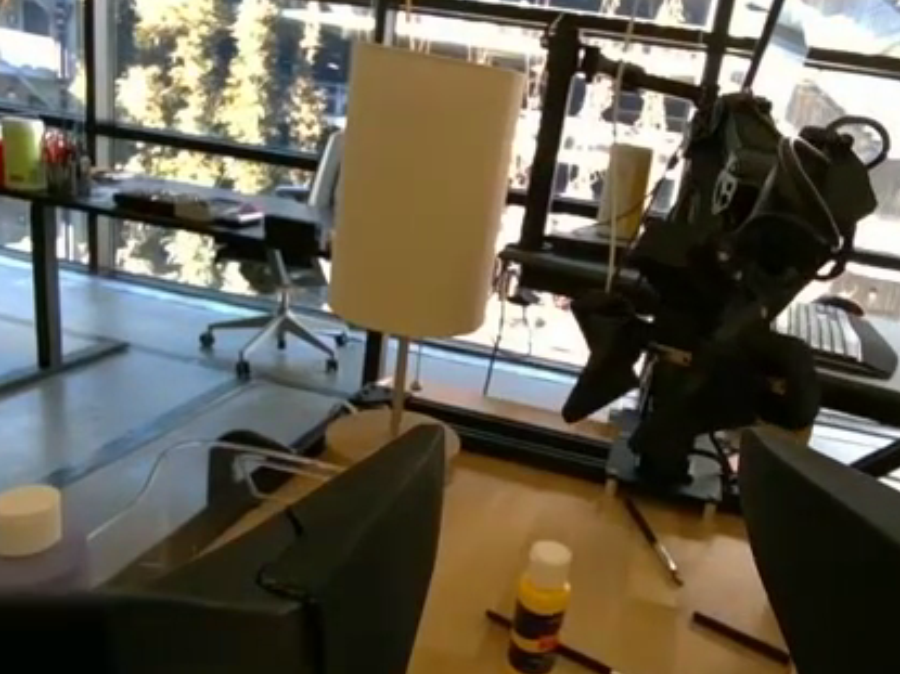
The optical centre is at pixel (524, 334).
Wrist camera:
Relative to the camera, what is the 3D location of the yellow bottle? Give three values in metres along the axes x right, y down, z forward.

(0.013, 0.169, 0.460)

